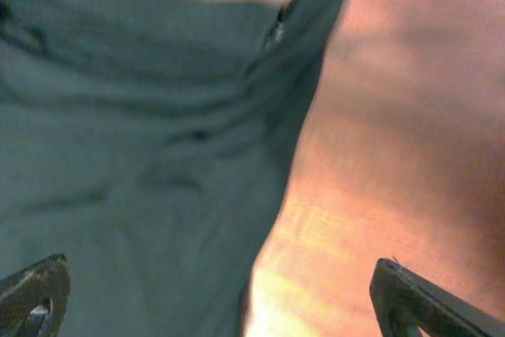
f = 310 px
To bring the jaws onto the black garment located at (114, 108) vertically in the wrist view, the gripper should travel 0.5 centimetres up.
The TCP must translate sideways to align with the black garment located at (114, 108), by 9.8 centimetres left.
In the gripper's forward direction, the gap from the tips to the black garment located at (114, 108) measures 20.6 centimetres.
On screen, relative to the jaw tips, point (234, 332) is lower.
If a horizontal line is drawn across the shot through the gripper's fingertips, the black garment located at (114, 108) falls above it.
